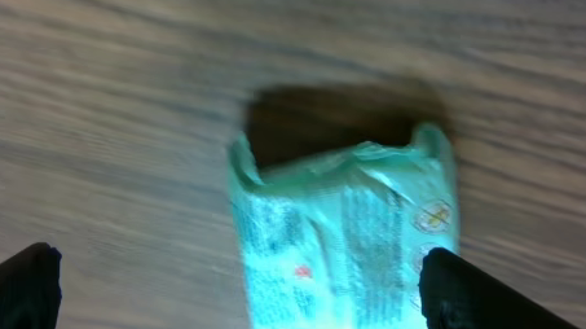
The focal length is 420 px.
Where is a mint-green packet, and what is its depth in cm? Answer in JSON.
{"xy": [344, 214], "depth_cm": 13.0}
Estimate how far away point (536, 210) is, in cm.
14.6
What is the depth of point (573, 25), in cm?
11.8
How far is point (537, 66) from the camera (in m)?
0.12
